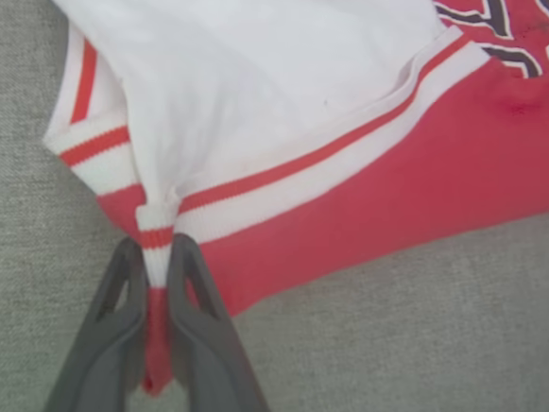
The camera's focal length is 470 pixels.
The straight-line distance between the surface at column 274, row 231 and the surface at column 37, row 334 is 3.0 in.
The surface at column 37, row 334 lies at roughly 4.7 in from the camera.
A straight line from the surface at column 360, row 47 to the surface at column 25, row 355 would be 5.6 in long.
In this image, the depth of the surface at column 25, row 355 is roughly 4.6 in.
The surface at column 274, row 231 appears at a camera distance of 5.6 in.
